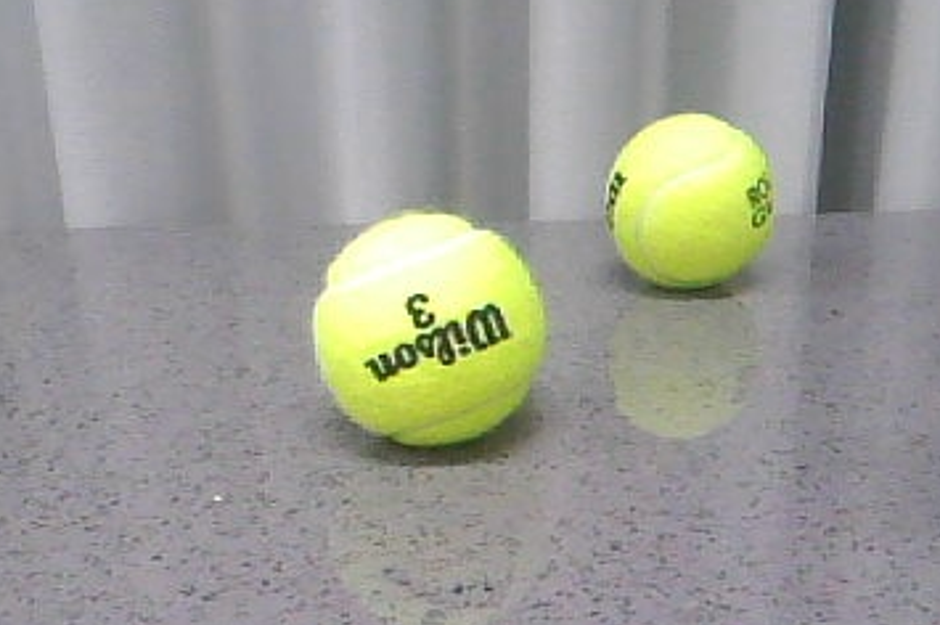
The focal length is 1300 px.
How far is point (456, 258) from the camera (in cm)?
36.7
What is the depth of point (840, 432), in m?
0.395
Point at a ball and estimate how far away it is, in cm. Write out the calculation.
Location: (430, 311)
Opposite edges: (428, 213), (428, 446)
Apparent size = 446 - 213 = 233 px
Physical size ≈ 6.8 cm
Depth = focal length × physical size / apparent size = 1300 × 6.8 / 233 = 37.9 cm
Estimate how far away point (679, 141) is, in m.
0.507
